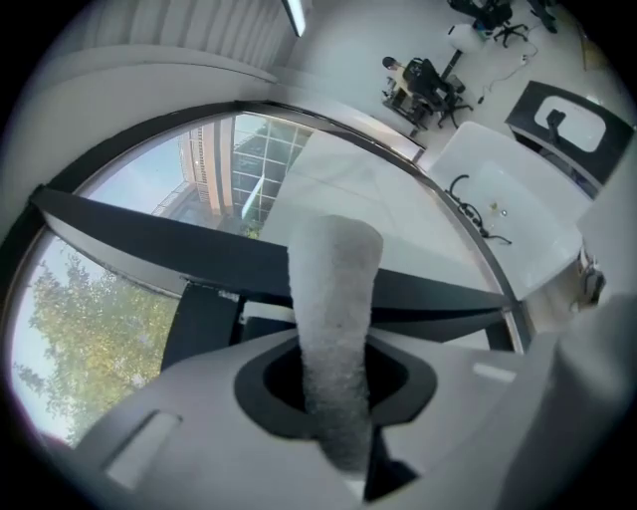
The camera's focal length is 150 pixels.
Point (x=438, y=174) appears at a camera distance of 44.8 inches.
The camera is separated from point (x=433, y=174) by 46.2 inches.
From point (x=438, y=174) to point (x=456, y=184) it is 8.3 inches.
